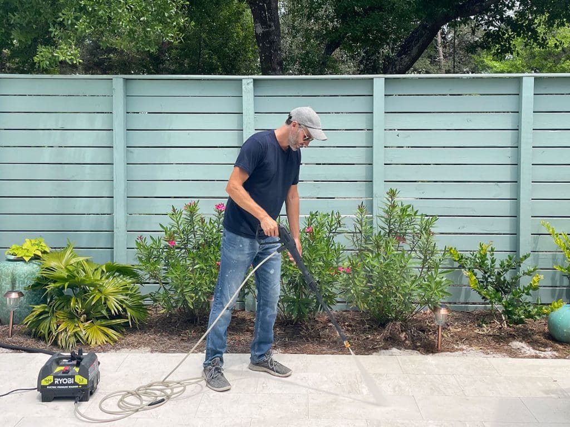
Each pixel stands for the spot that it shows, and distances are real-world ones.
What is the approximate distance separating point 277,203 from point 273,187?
13 centimetres

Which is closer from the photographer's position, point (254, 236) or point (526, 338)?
point (254, 236)

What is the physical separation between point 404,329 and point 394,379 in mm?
862

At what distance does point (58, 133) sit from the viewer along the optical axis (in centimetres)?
545

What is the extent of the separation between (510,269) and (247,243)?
2.55 metres

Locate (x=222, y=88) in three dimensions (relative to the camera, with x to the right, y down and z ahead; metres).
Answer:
(-0.55, -1.11, 5.41)

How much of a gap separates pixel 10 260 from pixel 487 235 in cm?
409

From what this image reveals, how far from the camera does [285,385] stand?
12.8 ft

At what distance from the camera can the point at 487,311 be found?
5371mm

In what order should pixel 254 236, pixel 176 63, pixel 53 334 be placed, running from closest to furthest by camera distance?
pixel 254 236 < pixel 53 334 < pixel 176 63

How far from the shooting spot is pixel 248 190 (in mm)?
3934

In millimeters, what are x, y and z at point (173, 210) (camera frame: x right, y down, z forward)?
(-928, -21, 5121)

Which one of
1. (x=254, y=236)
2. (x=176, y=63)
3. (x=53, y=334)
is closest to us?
(x=254, y=236)

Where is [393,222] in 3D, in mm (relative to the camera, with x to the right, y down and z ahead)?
(902, 77, 5105)

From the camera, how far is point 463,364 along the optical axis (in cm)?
433

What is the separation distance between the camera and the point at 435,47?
18.8 m

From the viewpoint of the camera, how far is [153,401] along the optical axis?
3600mm

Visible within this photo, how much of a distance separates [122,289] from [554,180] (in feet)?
12.3

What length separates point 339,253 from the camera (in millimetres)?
4938

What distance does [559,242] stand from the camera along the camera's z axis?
5.07 m

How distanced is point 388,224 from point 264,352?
162cm

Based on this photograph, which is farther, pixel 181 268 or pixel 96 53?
pixel 96 53

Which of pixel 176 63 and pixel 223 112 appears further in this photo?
pixel 176 63
